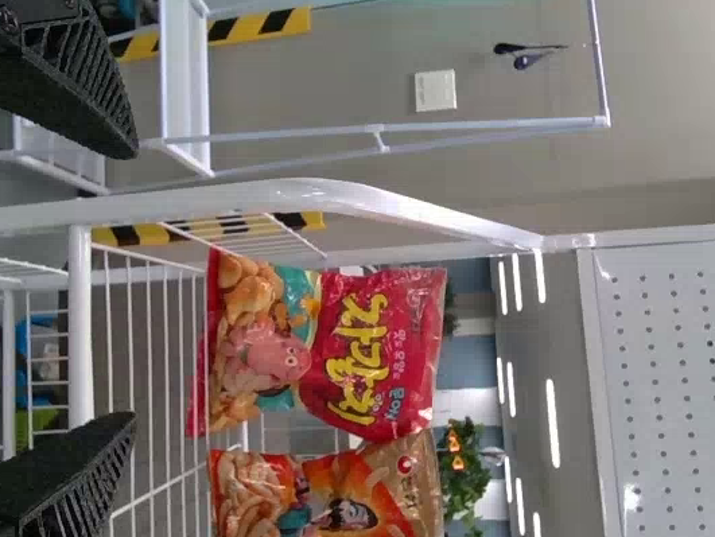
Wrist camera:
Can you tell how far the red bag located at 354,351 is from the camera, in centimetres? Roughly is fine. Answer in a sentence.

From where the picture was taken, the red bag located at 354,351 is about 45 centimetres away.

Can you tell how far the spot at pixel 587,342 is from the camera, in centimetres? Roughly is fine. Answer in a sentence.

From where the picture was taken, the spot at pixel 587,342 is about 49 centimetres away.

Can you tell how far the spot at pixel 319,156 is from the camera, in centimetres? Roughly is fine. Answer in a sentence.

From where the picture was taken, the spot at pixel 319,156 is about 161 centimetres away.

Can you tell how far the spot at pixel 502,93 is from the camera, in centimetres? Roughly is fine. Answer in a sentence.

From where the picture was taken, the spot at pixel 502,93 is about 156 centimetres away.

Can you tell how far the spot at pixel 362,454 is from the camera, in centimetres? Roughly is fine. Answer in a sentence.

From where the picture was taken, the spot at pixel 362,454 is about 45 centimetres away.

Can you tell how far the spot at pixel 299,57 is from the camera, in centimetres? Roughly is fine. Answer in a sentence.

From where the picture was taken, the spot at pixel 299,57 is about 169 centimetres away.

